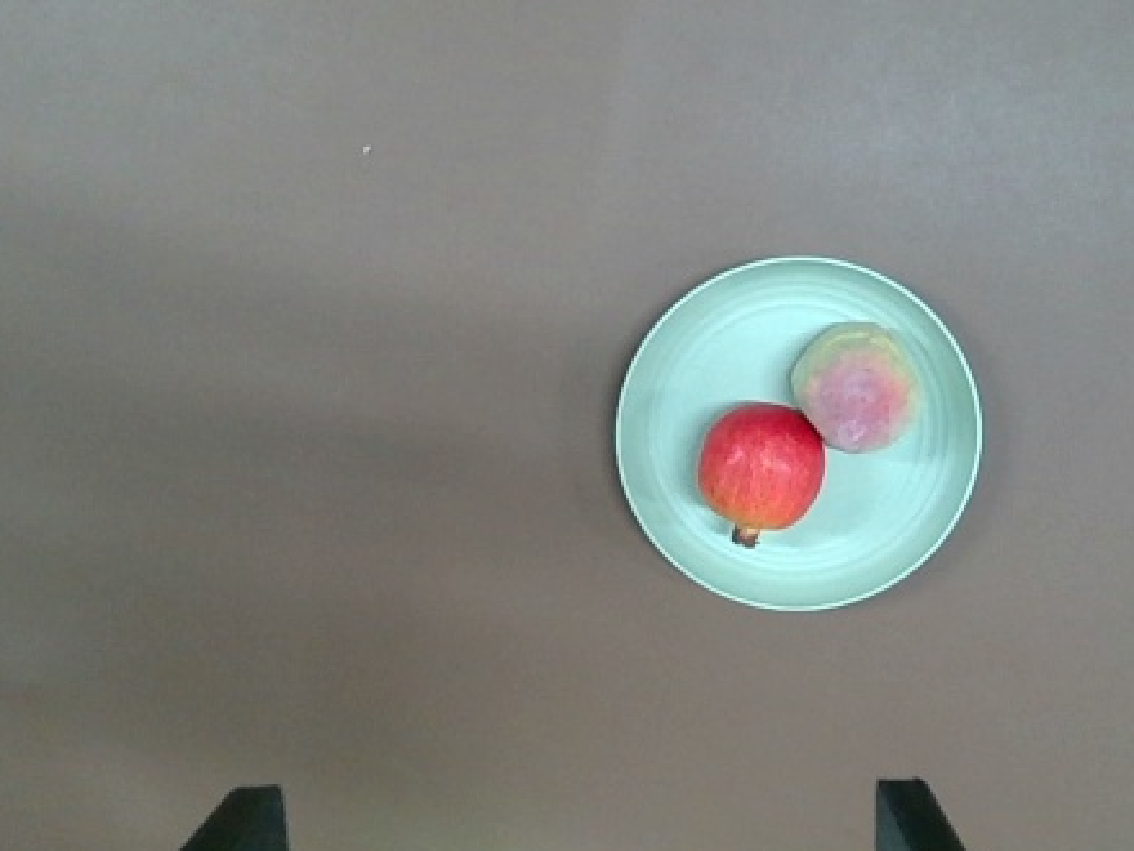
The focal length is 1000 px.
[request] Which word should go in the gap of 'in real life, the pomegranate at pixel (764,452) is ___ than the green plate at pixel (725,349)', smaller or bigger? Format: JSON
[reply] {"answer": "smaller"}
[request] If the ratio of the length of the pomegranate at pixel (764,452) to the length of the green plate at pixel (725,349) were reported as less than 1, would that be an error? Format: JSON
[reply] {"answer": "no"}
